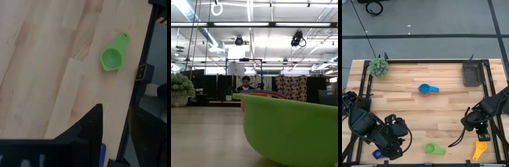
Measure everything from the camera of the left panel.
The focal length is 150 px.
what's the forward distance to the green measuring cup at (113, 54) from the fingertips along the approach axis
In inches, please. 12.5
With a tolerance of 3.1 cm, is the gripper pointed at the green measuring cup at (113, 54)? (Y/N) Y
